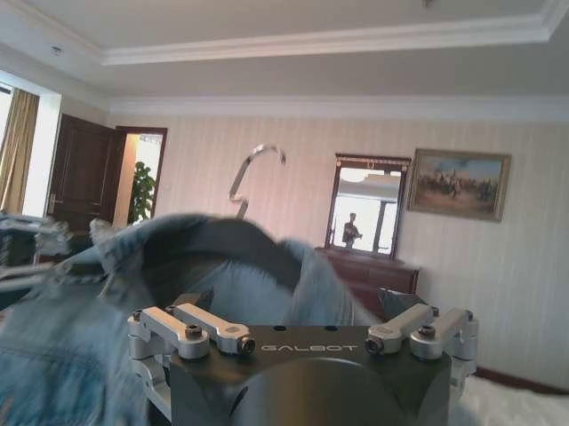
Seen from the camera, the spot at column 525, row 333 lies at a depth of 9.6 feet.
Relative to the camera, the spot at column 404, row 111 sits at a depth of 11.3 feet.
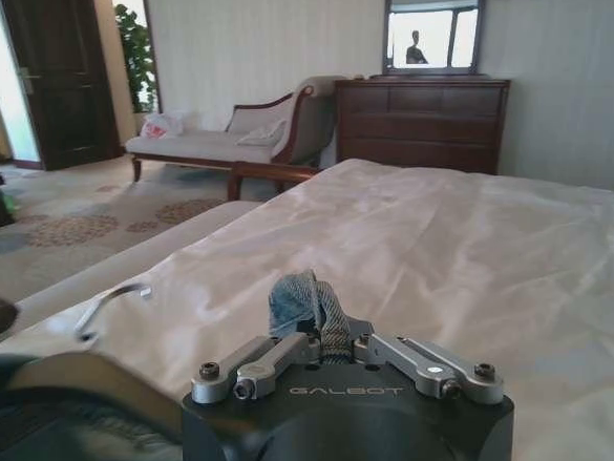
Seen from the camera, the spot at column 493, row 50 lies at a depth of 9.5 feet.
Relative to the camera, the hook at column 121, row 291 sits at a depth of 2.2 feet.
